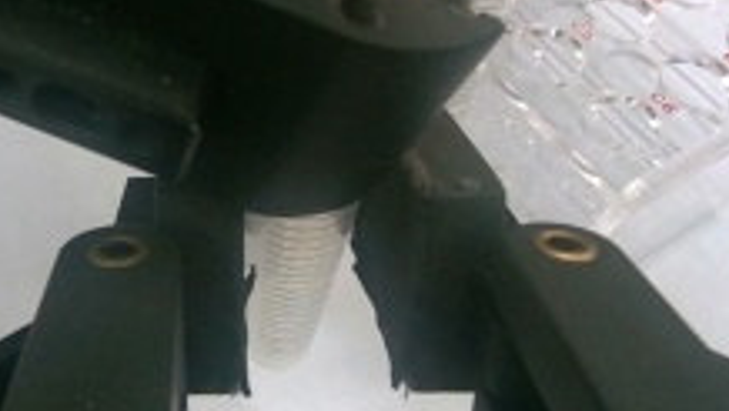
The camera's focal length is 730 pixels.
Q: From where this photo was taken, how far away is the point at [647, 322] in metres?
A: about 0.068 m
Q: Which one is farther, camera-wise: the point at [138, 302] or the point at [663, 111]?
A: the point at [663, 111]
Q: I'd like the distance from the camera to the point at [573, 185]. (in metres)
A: about 0.167 m
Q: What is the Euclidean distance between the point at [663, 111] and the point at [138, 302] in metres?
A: about 0.140 m
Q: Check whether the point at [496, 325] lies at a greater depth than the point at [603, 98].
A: no
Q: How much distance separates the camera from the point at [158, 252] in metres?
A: about 0.072 m
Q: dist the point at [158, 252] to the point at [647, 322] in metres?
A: about 0.045 m
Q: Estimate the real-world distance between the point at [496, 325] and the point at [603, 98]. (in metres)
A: about 0.105 m
